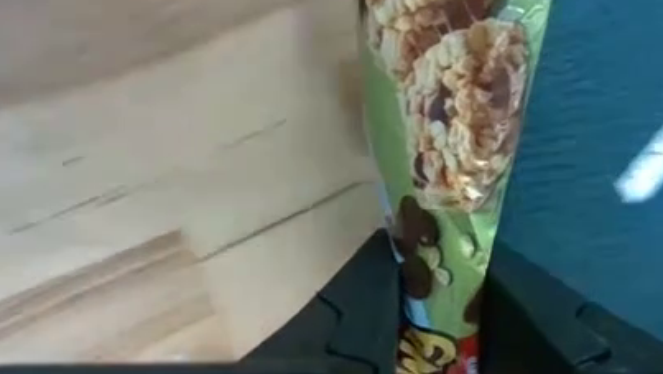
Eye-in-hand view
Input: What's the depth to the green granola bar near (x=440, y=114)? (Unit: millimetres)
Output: about 77 millimetres
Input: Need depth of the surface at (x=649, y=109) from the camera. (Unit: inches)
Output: about 5.2 inches
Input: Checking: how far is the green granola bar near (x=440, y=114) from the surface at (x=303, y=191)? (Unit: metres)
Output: about 0.045 metres
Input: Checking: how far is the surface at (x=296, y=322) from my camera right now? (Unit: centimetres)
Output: about 6.8 centimetres
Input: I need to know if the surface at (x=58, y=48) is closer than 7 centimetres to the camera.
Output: no
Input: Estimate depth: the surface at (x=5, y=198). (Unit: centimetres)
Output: about 10.0 centimetres
